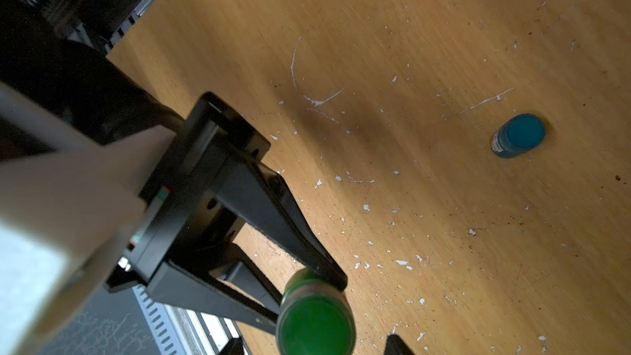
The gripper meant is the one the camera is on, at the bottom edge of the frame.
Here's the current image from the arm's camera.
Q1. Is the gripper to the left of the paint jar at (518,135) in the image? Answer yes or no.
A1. Yes

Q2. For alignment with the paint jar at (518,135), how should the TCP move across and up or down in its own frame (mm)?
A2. Right: 199 mm, up: 45 mm

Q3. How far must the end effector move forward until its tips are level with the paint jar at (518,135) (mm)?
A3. 175 mm

